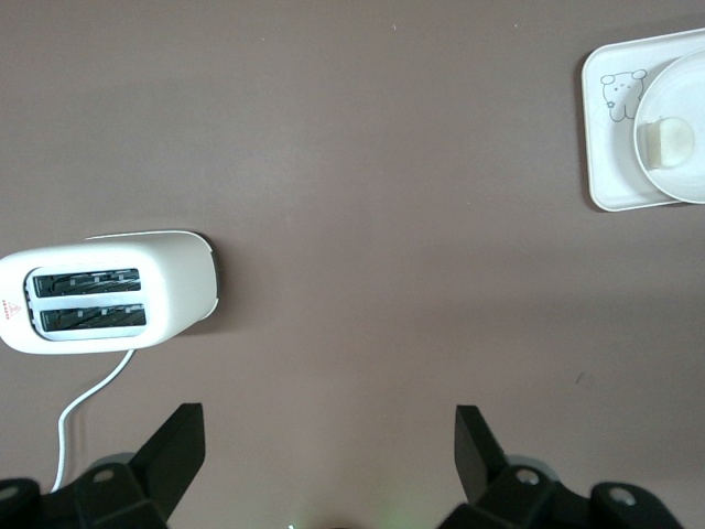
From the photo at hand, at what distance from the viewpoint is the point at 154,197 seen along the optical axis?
0.633 metres

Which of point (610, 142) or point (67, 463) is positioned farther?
point (67, 463)

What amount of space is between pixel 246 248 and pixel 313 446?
1.090 feet

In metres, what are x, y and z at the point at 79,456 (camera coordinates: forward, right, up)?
(0.705, -0.460, -0.312)

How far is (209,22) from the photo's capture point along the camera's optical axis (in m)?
0.593

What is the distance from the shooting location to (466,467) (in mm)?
132

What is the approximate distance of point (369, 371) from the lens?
0.658 metres

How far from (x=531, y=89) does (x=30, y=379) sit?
0.888 m

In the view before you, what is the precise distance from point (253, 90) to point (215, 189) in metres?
0.151

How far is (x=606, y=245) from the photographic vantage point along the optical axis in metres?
0.612

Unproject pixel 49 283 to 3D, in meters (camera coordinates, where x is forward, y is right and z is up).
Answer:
(0.517, -0.375, -0.018)

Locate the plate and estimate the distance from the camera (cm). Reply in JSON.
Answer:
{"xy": [680, 165], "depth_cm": 58.9}

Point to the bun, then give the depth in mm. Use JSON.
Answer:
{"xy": [669, 142], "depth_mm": 584}

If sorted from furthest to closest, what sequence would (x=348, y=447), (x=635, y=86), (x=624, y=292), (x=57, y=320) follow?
(x=348, y=447) > (x=624, y=292) > (x=635, y=86) > (x=57, y=320)

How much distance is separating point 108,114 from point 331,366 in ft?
1.634

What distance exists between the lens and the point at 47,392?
689 millimetres

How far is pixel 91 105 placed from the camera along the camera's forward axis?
618 mm

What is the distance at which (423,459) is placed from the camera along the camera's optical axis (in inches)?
26.58

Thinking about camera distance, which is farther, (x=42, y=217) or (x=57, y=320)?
(x=42, y=217)
